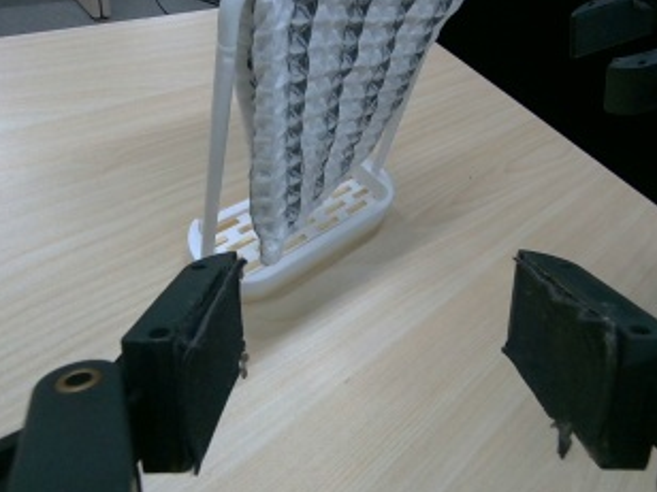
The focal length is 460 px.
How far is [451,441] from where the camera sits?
266 mm

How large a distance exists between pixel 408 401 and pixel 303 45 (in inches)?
8.09

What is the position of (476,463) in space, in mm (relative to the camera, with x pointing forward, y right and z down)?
(262, 85, 125)

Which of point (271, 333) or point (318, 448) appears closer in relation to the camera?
point (318, 448)

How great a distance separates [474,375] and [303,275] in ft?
0.43

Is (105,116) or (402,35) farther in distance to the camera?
(105,116)

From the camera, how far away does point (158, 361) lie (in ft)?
0.22

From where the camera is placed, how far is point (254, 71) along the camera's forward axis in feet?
0.56

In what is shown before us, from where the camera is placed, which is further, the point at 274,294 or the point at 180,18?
the point at 180,18

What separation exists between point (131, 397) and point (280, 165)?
0.14 m

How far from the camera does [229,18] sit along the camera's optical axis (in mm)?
161

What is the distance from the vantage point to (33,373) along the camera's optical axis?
23.8 centimetres

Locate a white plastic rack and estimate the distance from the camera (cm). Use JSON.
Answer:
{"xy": [316, 235], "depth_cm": 32.4}

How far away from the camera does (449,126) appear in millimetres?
477

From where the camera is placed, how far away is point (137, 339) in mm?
67

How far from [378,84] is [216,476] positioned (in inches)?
8.44

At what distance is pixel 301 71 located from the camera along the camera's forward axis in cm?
18.3

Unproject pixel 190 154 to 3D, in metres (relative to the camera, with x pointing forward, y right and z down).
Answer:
(0.363, -0.107, -0.071)
